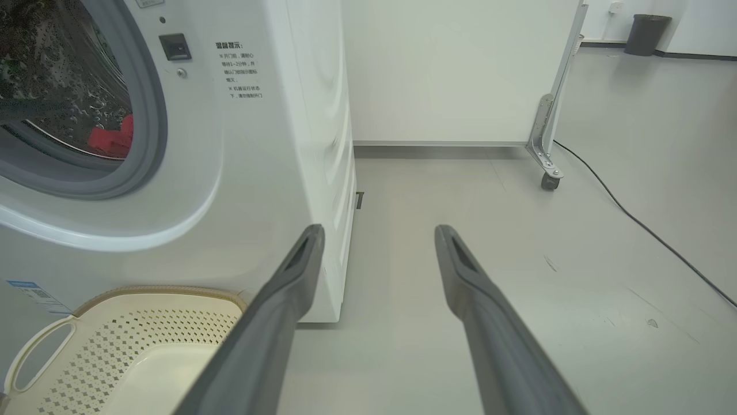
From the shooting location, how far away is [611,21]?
250.6 centimetres

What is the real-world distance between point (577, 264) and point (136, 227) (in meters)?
0.83

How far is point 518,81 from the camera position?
80.1 centimetres

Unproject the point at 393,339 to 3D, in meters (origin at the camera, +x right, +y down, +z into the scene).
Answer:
(0.048, 0.201, 0.518)

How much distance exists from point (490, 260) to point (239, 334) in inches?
25.95

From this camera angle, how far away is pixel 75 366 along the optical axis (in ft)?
1.29

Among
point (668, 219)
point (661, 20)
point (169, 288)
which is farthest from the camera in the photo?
point (661, 20)

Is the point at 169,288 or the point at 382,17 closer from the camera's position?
the point at 169,288

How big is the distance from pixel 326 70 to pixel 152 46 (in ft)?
0.79

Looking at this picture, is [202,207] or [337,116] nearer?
[202,207]

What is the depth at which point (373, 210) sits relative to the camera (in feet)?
2.67

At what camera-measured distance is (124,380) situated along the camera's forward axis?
18.13 inches

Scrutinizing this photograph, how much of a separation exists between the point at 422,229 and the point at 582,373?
0.43 meters

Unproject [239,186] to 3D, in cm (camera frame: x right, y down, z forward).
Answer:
(-14.2, -4.9, 31.4)

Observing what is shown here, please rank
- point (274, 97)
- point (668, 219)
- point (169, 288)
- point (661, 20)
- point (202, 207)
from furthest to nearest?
point (661, 20)
point (668, 219)
point (169, 288)
point (202, 207)
point (274, 97)

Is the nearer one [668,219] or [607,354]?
[607,354]

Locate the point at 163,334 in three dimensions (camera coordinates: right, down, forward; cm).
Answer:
(-36.6, 18.7, 49.6)

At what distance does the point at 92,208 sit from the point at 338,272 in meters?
0.36

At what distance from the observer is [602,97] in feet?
4.85

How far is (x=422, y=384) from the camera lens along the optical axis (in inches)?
17.88

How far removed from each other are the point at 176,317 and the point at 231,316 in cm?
10.7

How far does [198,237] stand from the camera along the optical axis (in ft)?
1.21

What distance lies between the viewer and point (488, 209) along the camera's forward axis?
0.79 meters
